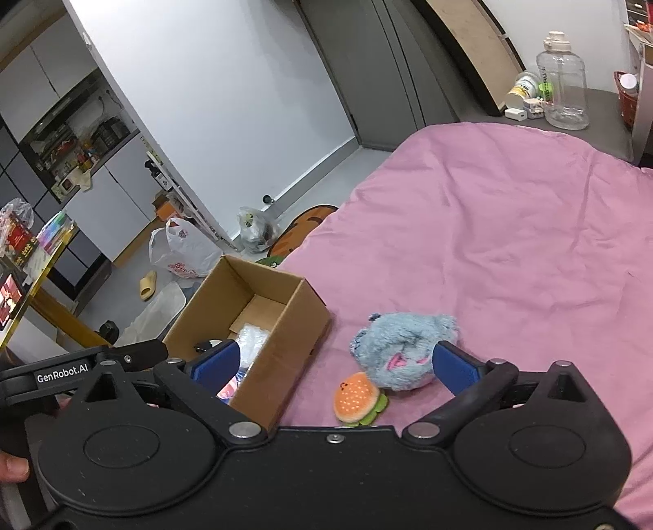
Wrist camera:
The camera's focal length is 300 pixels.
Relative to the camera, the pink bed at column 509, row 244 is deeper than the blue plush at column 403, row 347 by 73 millimetres.
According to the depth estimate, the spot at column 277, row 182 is 1439 millimetres from the camera.
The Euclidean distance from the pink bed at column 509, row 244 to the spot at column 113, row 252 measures 2582 millimetres.
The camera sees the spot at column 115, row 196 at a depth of 1816 millimetres.
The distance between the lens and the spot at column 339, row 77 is 1343 millimetres.
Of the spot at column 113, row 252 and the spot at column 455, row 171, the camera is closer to the spot at column 455, row 171.
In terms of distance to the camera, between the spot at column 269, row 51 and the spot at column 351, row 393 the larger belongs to the spot at column 269, row 51.
